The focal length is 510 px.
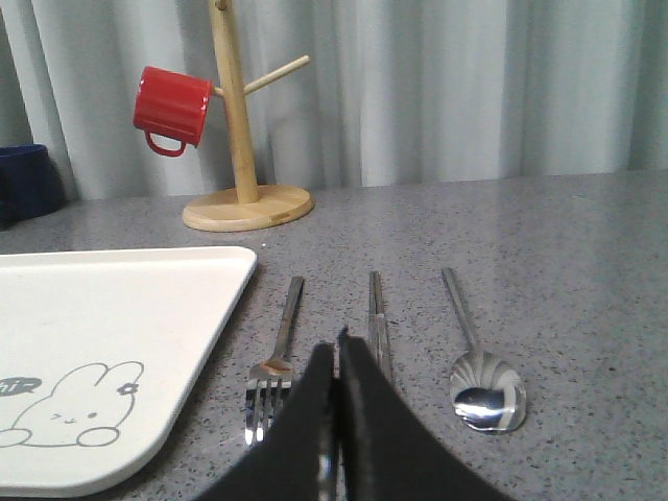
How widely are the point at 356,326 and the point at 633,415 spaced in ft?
0.525

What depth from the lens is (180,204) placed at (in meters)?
0.645

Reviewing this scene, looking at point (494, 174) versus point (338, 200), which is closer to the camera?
point (338, 200)

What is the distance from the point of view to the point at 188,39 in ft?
2.023

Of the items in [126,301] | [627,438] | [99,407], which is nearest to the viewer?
[627,438]

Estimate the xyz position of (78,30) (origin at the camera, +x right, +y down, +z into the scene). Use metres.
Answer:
(-0.308, -0.254, 0.634)

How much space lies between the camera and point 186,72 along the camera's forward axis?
630 mm

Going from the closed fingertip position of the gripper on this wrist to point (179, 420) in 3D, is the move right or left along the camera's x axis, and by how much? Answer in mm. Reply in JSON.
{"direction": "left", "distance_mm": 81}

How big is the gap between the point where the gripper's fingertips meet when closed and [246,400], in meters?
0.154

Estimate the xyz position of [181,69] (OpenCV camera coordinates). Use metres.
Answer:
(-0.182, -0.206, 0.630)

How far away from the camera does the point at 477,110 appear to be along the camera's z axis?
635 millimetres

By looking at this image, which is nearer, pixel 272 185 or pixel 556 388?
pixel 556 388

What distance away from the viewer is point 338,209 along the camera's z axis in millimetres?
585

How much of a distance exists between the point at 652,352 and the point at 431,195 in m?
0.343

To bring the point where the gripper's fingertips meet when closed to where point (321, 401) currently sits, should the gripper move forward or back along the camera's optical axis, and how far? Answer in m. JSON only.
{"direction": "back", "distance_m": 0.030}

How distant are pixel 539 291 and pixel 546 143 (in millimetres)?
347

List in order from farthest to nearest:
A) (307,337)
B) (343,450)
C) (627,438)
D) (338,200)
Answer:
(338,200) > (307,337) > (627,438) > (343,450)

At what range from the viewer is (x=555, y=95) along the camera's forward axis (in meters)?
0.629

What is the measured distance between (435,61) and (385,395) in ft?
1.962

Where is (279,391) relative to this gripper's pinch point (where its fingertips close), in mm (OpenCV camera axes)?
(-29, 44, 140)

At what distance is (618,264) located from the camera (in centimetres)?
40.2

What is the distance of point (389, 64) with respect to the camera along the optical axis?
2.011ft

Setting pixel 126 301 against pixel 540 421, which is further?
pixel 126 301

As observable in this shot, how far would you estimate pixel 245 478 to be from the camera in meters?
0.066

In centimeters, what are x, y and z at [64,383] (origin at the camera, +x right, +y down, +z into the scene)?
(-15.4, 8.4, 30.0)

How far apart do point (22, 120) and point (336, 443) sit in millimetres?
774

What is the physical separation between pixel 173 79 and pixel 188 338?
289 millimetres
